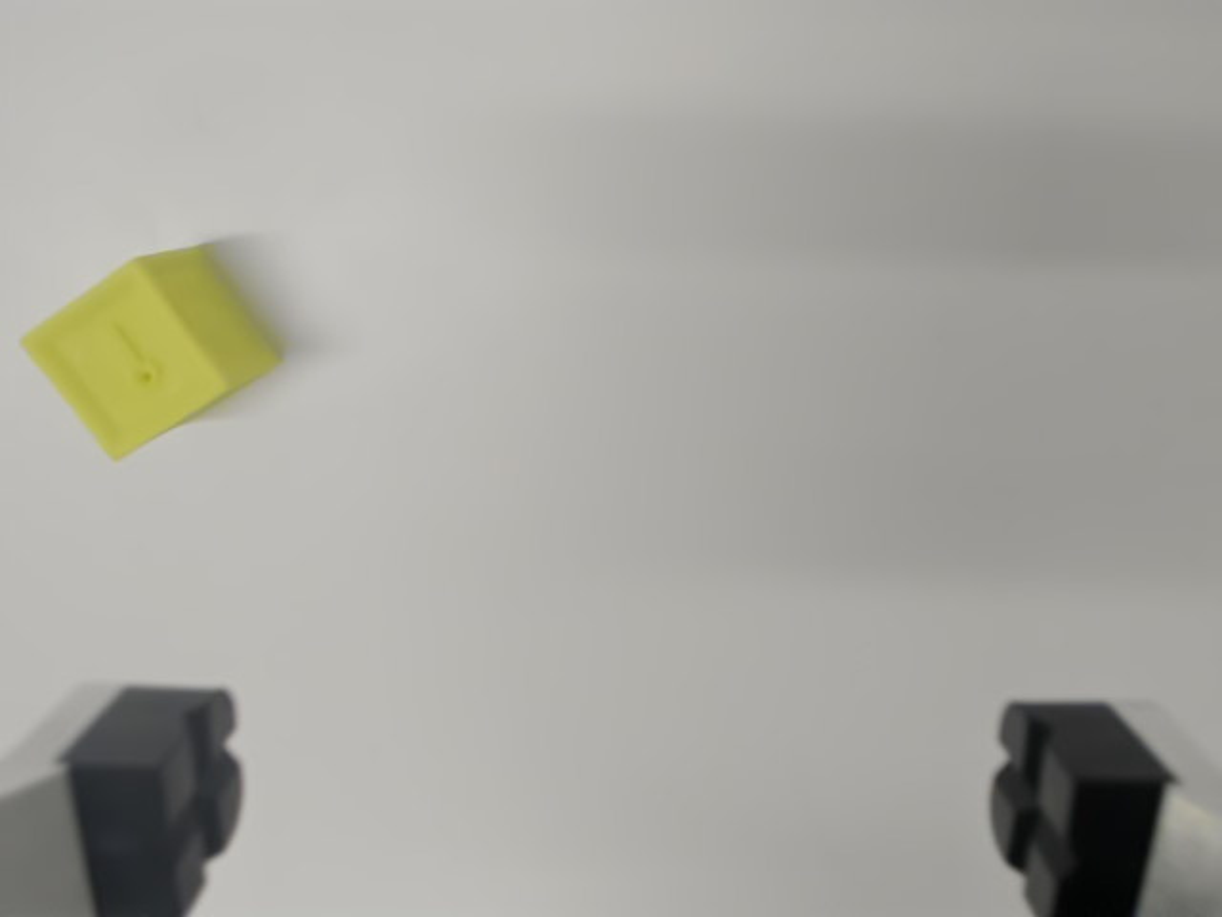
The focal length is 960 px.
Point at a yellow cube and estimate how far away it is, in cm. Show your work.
Location: (153, 354)
Edge pixels: (71, 406), (240, 288)
Apparent size = √((240 − 71)² + (406 − 288)²) = 206 px
Physical size ≈ 7.7 cm
Depth = focal length × physical size / apparent size = 960 × 7.7 / 206 = 35.9 cm
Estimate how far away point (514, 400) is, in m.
0.40
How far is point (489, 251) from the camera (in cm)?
38.4
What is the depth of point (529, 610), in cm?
42.8
